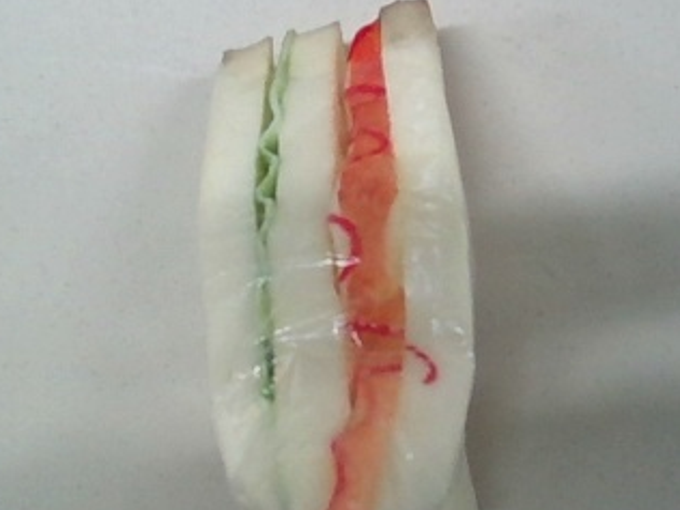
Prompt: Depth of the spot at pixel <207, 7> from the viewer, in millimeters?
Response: Around 209 mm.

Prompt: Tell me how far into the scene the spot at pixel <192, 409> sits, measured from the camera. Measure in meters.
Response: Around 0.23 m.

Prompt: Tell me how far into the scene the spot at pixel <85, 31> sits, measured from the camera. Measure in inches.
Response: Around 8 in.

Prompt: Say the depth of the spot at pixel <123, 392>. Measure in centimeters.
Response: Around 23 cm.

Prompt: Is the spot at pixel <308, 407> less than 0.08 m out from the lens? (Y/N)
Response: N.

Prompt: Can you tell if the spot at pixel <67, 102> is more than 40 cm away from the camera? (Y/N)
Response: N.

